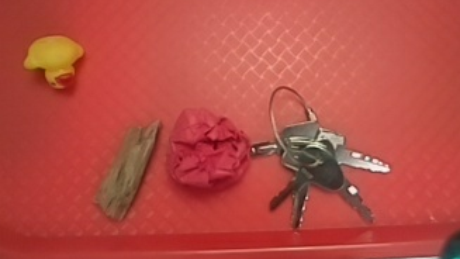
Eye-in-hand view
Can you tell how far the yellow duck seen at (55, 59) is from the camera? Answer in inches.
About 11.0 in.
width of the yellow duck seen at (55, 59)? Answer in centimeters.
Approximately 3.0 cm.
